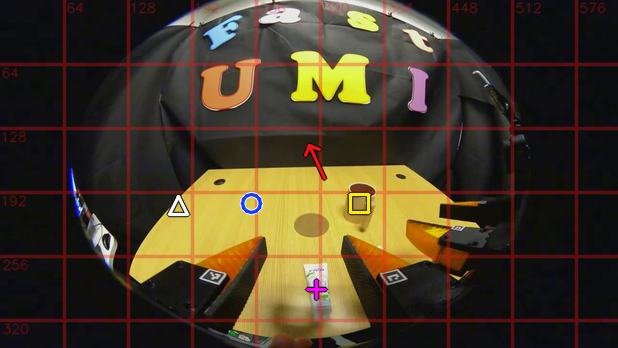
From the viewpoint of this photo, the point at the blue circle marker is 44.0 cm away.
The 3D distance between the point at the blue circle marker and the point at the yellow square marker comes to 30.8 cm.
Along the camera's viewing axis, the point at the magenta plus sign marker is 20.6 cm out.
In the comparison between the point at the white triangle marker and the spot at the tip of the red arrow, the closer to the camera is the point at the white triangle marker.
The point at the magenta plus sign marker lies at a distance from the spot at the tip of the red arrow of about 58.2 cm.
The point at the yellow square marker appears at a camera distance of 34.8 cm.
